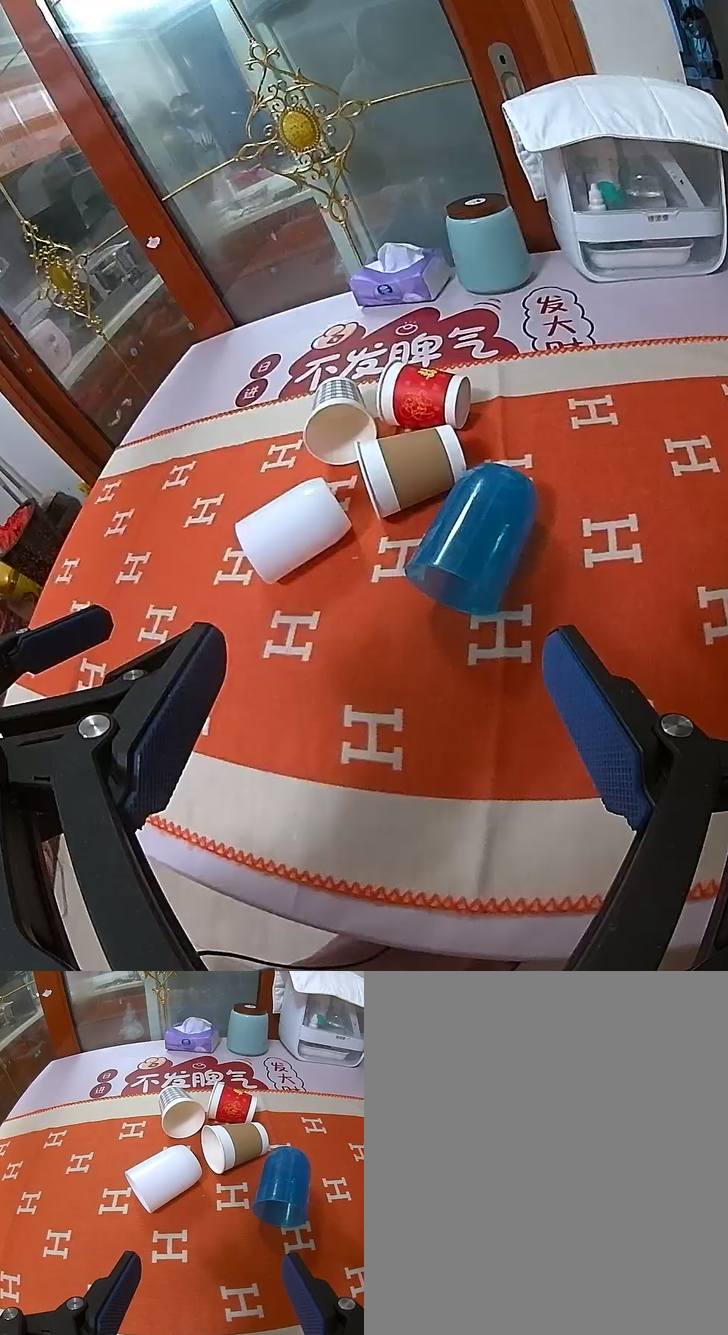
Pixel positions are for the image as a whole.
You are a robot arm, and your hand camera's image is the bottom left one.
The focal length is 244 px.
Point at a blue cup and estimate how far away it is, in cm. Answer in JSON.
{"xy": [281, 1186], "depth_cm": 29.5}
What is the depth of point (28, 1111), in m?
0.477
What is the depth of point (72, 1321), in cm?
6.3
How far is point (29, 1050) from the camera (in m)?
1.258
